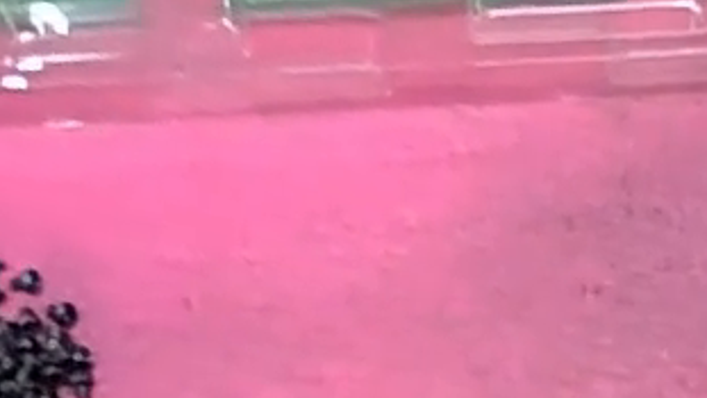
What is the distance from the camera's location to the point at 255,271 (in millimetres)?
269

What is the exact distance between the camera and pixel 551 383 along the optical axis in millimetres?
247

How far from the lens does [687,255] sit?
0.856 feet

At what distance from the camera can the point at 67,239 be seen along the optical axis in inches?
11.02

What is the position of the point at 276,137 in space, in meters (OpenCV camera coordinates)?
(-0.017, -0.013, 0.287)

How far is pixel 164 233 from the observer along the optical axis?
10.92 inches

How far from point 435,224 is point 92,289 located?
72mm

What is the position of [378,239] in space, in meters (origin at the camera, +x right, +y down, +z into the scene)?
(0.005, 0.009, 0.270)

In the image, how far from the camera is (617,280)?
10.22 inches

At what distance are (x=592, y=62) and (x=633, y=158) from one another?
0.025 meters

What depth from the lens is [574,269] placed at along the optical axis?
0.262 metres

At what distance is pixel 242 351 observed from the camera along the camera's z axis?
259 millimetres

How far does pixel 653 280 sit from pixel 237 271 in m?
0.086

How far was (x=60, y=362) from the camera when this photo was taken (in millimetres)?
260

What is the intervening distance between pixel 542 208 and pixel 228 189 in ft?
0.222

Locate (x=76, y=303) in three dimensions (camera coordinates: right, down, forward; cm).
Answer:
(-5.6, 2.2, 27.0)

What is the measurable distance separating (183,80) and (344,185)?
47 millimetres

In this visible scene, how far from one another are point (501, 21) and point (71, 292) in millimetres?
107
